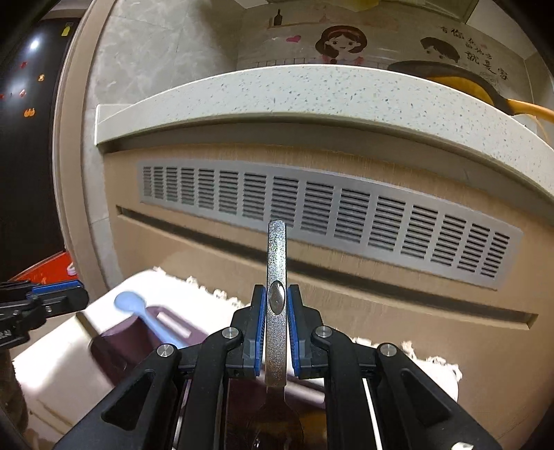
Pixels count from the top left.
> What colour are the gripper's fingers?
The gripper's fingers are black.
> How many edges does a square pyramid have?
Eight edges
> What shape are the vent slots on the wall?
Thin, straight horizontal slits
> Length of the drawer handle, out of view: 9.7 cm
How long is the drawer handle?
The drawer handle is 9.7 cm long.
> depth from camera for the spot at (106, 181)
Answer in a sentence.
In this image, the depth of the spot at (106, 181) is roughly 15.7 in.
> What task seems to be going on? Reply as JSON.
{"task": "moving a metal utensil into or out of a dark purple container"}
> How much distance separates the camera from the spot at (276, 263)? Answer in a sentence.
The camera is separated from the spot at (276, 263) by 4.5 in.
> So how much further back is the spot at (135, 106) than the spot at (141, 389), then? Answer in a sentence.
The range offset of the spot at (135, 106) beyond the spot at (141, 389) is 8.0 in.
